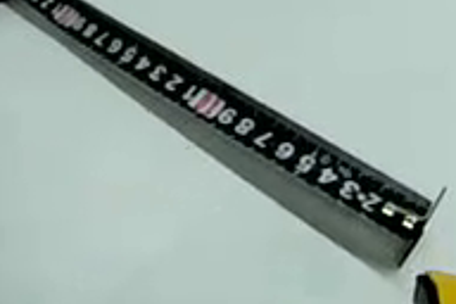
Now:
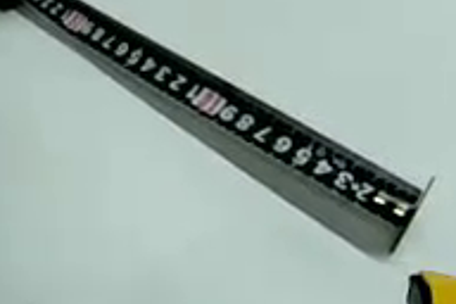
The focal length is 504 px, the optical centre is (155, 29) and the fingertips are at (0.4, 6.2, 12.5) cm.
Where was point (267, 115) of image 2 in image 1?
[268, 119]
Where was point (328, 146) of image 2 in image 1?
[334, 153]
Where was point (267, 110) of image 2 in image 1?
[268, 114]
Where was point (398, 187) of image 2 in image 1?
[406, 197]
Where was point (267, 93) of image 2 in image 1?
[267, 96]
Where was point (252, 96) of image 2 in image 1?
[253, 98]
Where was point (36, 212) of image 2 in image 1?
[23, 214]
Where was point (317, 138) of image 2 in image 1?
[321, 145]
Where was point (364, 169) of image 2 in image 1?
[371, 179]
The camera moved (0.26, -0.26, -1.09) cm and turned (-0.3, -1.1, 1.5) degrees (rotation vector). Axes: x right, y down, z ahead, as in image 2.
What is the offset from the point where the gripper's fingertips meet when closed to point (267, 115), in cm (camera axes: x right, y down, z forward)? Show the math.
Match in image 1: (268, 119)
Lens distortion: small
With the camera's turn undone = (268, 119) rotated by (0.3, 1.1, -1.5) degrees = (280, 114)
Shift in x = 280 - 267 = 13 px
Pixels from centre = 280 - 155 = 125 px
Depth = (focal length · move right - pixels from centre · move ahead) / shift = (504 · 0.26 - 125 · (-1.09)) / 13 = (131.04 - (-136.25)) / 13 = 267.29 / 13 = 20.6 cm
Right of the camera ≈ 4.7 cm
Down from the camera ≈ 3.6 cm
From the fingertips = (right, down, depth) - fingertips = (4.7, 3.6, 20.6) - (0.4, 6.2, 12.5) = (4.3, -2.6, 8.1) cm
Between the fingers? no
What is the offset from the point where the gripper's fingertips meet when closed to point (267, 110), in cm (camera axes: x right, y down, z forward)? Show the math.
Match in image 1: (268, 114)
Lens distortion: small
With the camera's turn undone = (268, 114) rotated by (0.3, 1.1, -1.5) degrees = (280, 109)
Shift in x = 280 - 267 = 13 px
Pixels from centre = 280 - 155 = 125 px
Depth = (focal length · move right - pixels from centre · move ahead) / shift = (504 · 0.26 - 125 · (-1.09)) / 13 = (131.04 - (-136.25)) / 13 = 267.29 / 13 = 20.6 cm
Right of the camera ≈ 4.7 cm
Down from the camera ≈ 3.4 cm
From the fingertips = (right, down, depth) - fingertips = (4.7, 3.4, 20.6) - (0.4, 6.2, 12.5) = (4.3, -2.8, 8.1) cm
Between the fingers? no
